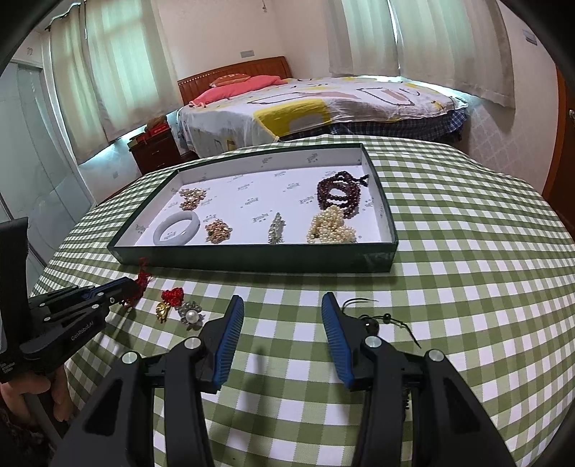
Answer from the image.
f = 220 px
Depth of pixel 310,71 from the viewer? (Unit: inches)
76.9 inches
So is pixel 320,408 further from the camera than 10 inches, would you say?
no
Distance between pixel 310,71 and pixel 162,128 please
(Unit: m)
1.762 metres
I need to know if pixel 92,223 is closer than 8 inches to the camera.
no
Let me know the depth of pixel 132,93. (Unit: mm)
1487 millimetres
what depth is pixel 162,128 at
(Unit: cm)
169.7 centimetres
